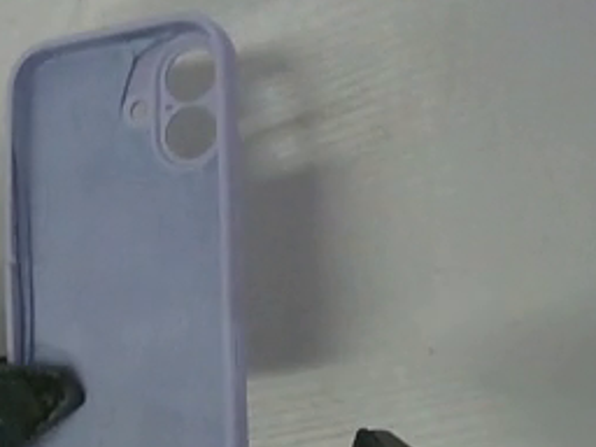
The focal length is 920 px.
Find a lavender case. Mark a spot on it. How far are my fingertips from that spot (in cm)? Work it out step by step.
Where the fingertips would meet: at (184, 440), depth: about 14.9 cm
Lavender case: at (122, 294), depth: about 27.3 cm
Forward = object depth - fingertip depth = 27.3 - 14.9 = 12.4 cm
Right of the fingertips: about -2.1 cm
Down from the fingertips: about -2.8 cm
Distance = sqrt(forward^2 + right^2 + down^2) = sqrt(12.4^2 + (-2.1)^2 + (-2.8)^2) = 12.9 cm
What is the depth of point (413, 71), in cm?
31.0
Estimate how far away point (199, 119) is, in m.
0.28
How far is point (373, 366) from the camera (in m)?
0.33
